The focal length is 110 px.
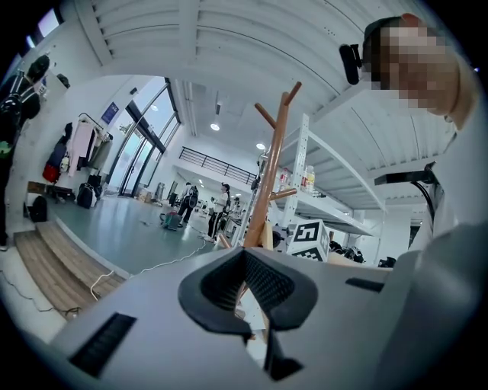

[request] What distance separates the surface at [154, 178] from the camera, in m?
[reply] 4.20 m
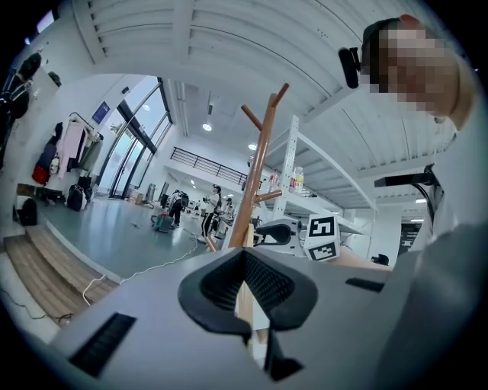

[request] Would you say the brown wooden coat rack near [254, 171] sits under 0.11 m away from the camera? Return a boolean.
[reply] false
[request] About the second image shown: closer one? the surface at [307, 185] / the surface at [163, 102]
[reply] the surface at [307, 185]
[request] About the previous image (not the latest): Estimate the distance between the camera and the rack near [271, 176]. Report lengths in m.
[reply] 0.26 m
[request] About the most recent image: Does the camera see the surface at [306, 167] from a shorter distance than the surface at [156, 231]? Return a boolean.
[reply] true
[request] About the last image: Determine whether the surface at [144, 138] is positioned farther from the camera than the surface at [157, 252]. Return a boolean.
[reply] true
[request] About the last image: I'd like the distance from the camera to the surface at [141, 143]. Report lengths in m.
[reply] 2.93 m
